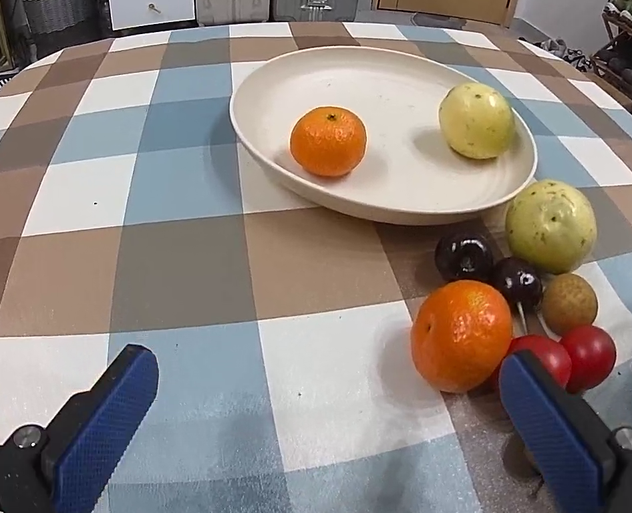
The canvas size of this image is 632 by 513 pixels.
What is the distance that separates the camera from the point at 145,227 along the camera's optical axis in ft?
0.658

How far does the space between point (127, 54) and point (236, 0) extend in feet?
4.324

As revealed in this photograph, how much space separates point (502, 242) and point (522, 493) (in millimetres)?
134

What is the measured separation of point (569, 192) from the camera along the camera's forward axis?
165 millimetres

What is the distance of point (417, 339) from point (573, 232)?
0.293ft

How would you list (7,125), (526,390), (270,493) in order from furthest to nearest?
(7,125) → (270,493) → (526,390)

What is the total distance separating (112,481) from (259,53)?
0.355m

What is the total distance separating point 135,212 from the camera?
207mm

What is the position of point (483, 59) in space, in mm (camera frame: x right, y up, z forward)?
(188, 219, 397)

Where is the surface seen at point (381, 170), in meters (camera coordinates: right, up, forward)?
(0.038, 0.051, 0.237)

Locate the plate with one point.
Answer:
(499,197)

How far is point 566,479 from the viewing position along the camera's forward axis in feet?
0.217

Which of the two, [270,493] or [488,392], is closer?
[270,493]

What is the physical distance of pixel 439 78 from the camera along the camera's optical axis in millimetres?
299

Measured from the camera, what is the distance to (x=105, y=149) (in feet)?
0.791

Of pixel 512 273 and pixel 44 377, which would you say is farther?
pixel 512 273

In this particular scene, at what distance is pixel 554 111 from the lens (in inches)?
13.10

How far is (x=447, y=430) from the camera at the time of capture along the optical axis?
5.64 inches
